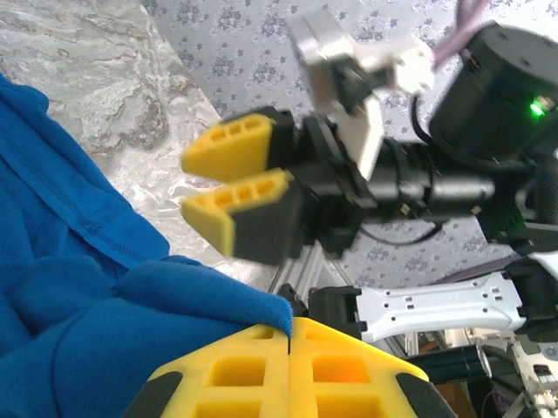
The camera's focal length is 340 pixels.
The camera sees the surface at (80, 232) at a depth of 0.315 metres.
A string stretched from the surface at (143, 97) to the surface at (279, 324) would measure 0.510 metres.
The distance from the camera to the surface at (355, 327) exceeds that to the surface at (279, 324) by 0.346 metres.
